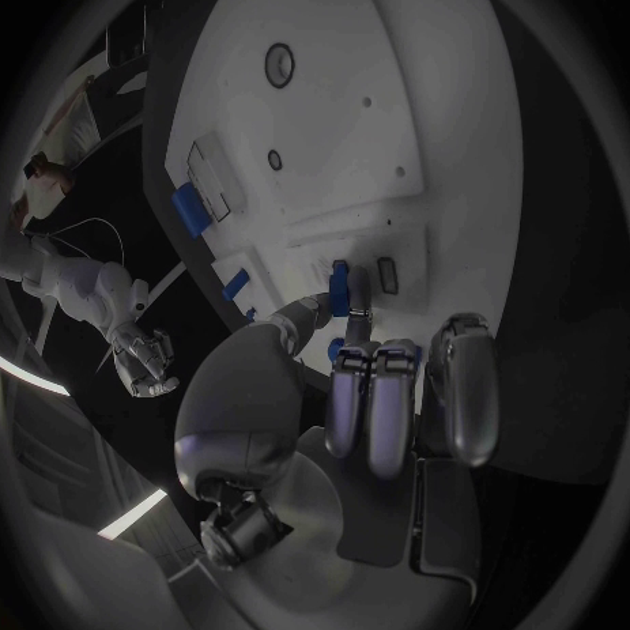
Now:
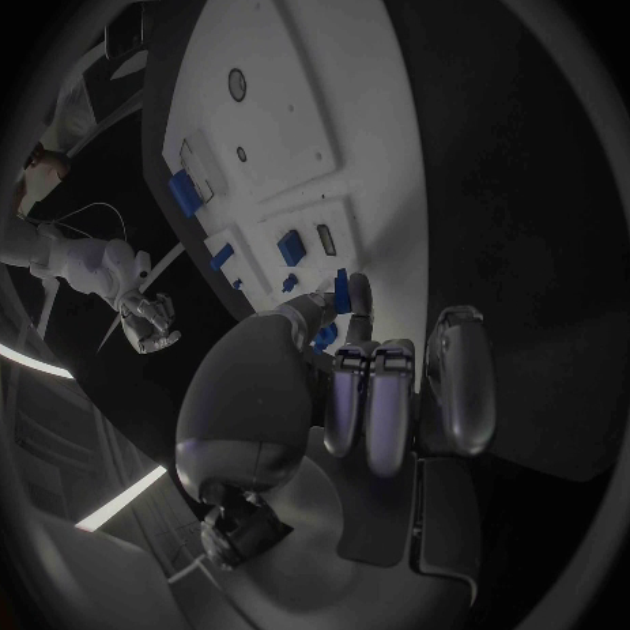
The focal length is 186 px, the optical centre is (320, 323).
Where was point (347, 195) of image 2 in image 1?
[425, 223]
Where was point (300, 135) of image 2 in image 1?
[375, 140]
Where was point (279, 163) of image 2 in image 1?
[335, 175]
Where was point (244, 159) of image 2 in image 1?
[278, 167]
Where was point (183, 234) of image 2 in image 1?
[185, 256]
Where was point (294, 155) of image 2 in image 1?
[361, 166]
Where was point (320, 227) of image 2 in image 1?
[382, 261]
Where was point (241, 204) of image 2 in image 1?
[264, 224]
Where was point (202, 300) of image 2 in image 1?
[204, 322]
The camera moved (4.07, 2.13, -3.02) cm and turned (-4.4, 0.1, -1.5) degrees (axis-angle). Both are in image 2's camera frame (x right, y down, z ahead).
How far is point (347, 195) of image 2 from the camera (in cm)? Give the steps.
Match in image 1: (425, 223)
Lens distortion: too large to triangulate
Estimated depth ≈ 11.6 cm
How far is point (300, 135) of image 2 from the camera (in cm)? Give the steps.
Match in image 1: (375, 140)
Lens distortion: too large to triangulate
Estimated depth ≈ 9.4 cm
